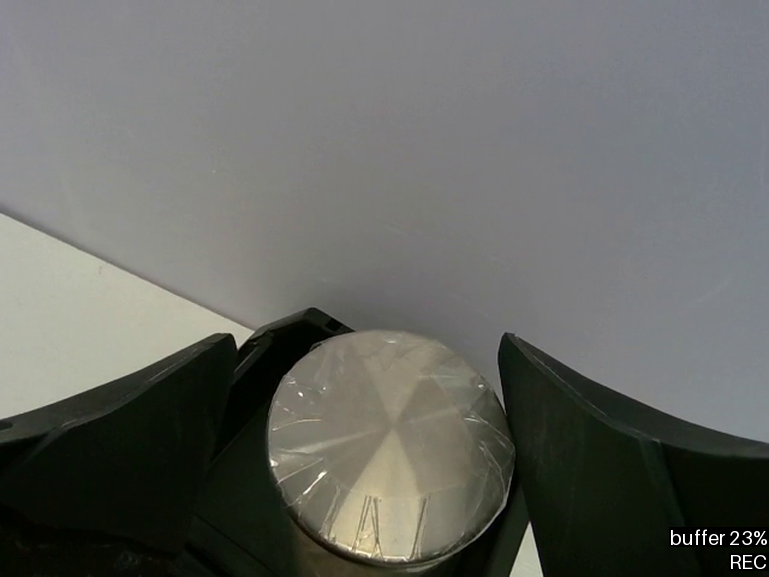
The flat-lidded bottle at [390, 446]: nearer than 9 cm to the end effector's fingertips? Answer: Yes
